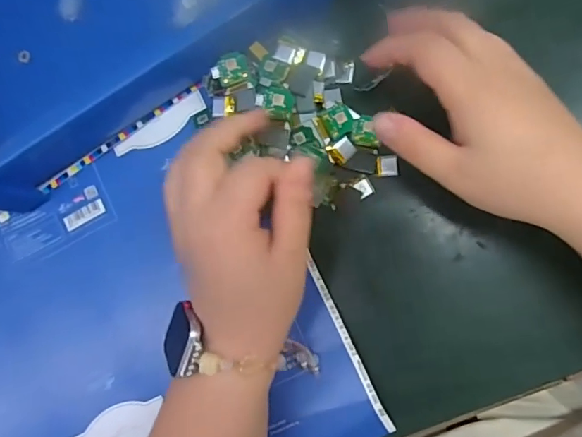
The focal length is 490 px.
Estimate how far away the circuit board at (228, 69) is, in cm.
34.0
